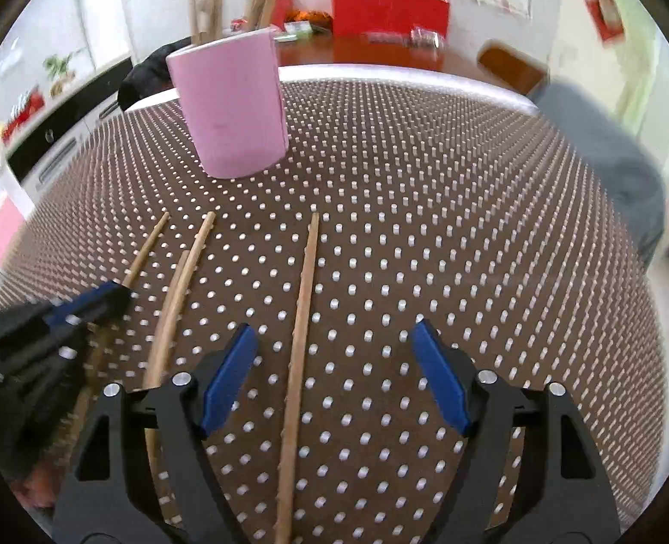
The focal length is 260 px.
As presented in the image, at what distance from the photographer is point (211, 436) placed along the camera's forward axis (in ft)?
0.312

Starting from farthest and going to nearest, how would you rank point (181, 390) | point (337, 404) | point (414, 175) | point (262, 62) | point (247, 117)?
point (414, 175) > point (247, 117) > point (262, 62) > point (337, 404) > point (181, 390)

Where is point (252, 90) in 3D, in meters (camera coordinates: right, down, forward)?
(-0.056, -0.121, 0.141)

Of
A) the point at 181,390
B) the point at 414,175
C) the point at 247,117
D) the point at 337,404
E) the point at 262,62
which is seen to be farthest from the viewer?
the point at 414,175

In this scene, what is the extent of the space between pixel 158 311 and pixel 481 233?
0.671ft

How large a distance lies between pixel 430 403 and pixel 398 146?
193 millimetres

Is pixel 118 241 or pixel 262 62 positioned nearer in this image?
pixel 262 62

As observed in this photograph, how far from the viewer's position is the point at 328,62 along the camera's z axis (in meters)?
0.366

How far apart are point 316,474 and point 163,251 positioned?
15.8 centimetres

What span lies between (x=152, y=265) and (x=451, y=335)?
184mm

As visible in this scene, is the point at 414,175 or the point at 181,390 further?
the point at 414,175

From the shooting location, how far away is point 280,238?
153 mm

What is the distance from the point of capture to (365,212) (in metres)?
0.162

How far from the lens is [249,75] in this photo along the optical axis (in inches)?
5.18

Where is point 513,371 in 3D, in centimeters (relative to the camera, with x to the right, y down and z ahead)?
(9.0, 5.2, 10.5)

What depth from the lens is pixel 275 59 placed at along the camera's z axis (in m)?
0.142

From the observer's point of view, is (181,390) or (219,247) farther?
(219,247)

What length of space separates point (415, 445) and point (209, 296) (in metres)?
0.128

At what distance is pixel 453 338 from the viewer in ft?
0.388

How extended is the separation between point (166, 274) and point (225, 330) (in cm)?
6.0

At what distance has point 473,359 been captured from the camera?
111 mm

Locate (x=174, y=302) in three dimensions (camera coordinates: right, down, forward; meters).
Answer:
(-0.088, 0.018, 0.126)

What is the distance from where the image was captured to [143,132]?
264mm
